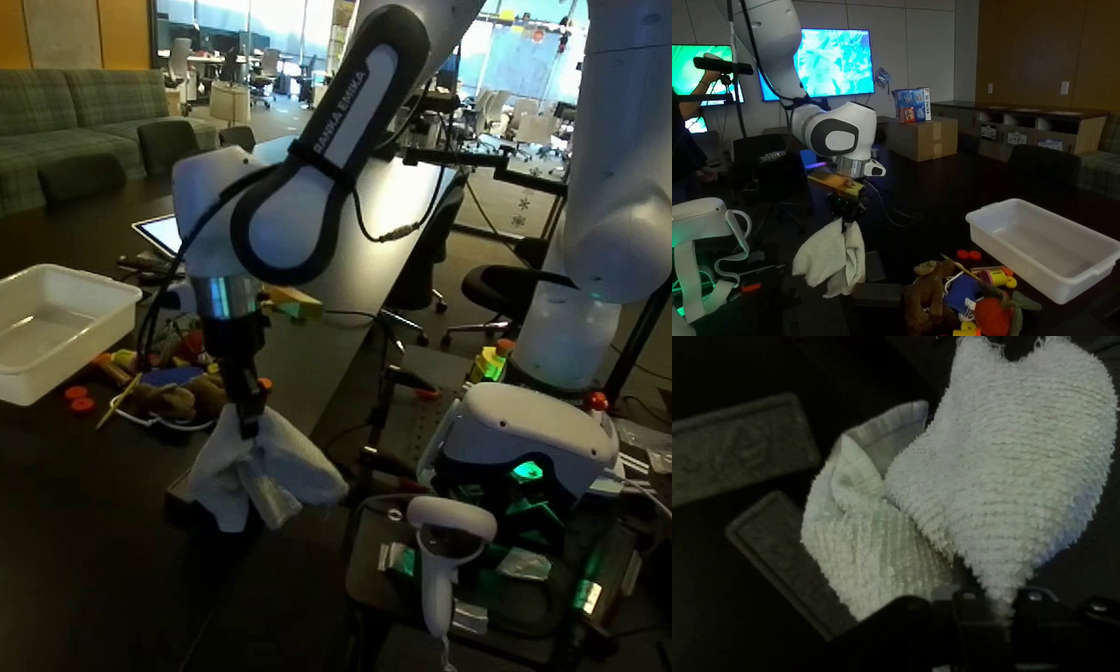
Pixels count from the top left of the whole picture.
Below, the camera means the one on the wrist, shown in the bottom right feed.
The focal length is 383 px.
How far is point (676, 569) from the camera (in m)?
0.281
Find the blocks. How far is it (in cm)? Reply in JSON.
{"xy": [712, 456], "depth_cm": 26.8}
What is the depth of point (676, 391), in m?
0.256
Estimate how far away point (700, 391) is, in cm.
25.9
